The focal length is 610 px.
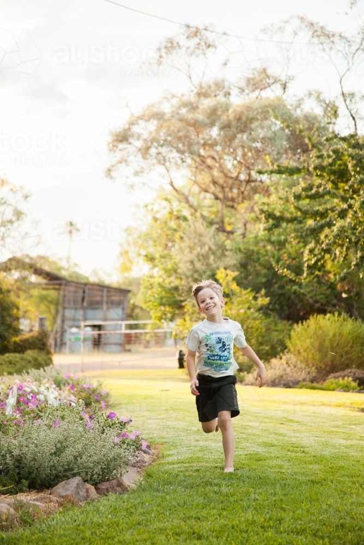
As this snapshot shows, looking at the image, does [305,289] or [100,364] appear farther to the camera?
[100,364]

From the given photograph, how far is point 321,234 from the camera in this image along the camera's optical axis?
11.4 metres

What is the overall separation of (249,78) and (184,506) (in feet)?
72.5

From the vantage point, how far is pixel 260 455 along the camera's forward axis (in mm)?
5547

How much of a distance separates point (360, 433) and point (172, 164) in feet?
59.2

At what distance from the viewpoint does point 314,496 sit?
4.22 m

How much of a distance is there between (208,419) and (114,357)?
22552 millimetres

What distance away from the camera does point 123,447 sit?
507 centimetres

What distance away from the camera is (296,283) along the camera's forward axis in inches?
720

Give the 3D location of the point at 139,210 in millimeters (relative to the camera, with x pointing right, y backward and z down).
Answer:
(-2281, -32875, -3391)

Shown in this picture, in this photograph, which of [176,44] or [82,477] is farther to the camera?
[176,44]

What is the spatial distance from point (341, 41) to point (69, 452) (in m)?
14.6

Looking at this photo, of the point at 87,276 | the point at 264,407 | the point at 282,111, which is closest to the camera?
the point at 264,407

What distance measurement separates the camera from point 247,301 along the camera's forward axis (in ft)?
54.0

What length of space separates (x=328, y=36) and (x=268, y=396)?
11.6 metres

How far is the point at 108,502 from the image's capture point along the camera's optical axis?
162 inches

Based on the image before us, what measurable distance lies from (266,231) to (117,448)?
356 inches

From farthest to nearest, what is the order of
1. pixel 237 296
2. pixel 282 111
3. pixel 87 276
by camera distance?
pixel 87 276
pixel 282 111
pixel 237 296

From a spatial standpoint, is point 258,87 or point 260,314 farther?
point 258,87

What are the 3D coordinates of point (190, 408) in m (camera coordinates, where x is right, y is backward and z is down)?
(0.12, -8.88, 2.00)

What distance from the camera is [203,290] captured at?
530 cm

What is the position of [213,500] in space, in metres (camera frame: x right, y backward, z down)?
(0.21, -4.15, 1.56)

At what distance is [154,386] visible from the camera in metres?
12.8
